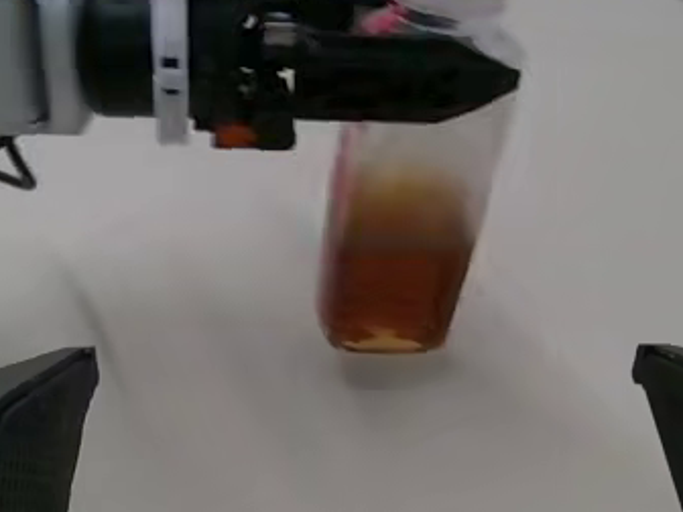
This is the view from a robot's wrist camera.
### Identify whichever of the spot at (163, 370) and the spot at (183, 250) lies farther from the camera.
spot at (183, 250)

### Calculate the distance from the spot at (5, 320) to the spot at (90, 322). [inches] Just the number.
1.6

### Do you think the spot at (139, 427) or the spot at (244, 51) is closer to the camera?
spot at (244, 51)

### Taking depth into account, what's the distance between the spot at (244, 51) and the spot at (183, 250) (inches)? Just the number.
6.8

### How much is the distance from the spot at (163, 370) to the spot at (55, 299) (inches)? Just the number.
2.9

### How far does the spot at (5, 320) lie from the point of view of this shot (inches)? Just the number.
14.4

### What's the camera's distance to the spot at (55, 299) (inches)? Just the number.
14.9

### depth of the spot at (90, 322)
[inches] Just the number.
14.5

